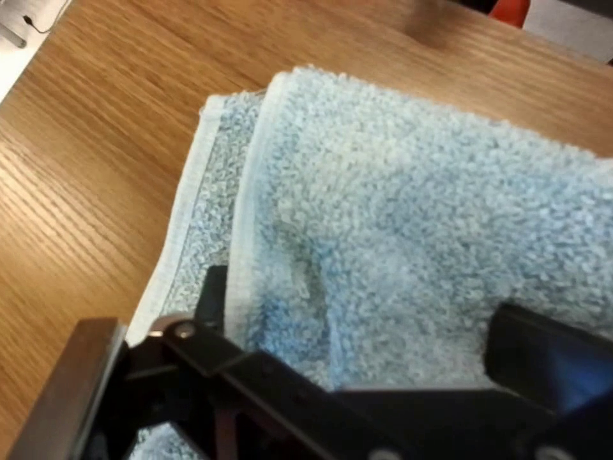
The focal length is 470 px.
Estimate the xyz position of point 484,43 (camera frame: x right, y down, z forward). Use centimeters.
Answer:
(6.0, -6.3, 16.3)

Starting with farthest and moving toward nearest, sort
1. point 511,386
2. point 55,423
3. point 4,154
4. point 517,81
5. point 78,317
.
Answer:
point 4,154 → point 78,317 → point 517,81 → point 511,386 → point 55,423

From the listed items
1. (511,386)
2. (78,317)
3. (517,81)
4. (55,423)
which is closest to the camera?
(55,423)

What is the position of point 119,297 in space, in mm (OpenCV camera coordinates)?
(-72, 26, 177)

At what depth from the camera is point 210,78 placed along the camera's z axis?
7.40 inches

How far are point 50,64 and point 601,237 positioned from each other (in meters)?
0.228

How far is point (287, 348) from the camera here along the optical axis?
0.134 m

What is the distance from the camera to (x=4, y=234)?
0.199 m

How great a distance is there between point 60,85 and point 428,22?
16.1 centimetres

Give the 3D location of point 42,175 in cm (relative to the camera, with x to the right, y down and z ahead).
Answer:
(-11.6, -2.4, 20.0)

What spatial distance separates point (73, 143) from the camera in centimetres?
20.0

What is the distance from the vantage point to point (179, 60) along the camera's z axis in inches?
7.64

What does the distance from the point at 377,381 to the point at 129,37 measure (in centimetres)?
17.7

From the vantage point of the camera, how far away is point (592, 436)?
74 mm

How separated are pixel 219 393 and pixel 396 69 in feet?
0.423

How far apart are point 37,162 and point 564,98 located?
20.7 centimetres

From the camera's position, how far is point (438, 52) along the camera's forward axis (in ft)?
0.545

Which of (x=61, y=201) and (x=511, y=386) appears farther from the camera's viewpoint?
(x=61, y=201)

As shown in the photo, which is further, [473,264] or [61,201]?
[61,201]

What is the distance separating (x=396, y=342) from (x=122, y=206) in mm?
121

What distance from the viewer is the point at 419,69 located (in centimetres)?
16.7

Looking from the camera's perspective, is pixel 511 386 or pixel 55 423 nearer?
pixel 55 423

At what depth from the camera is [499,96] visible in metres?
0.158
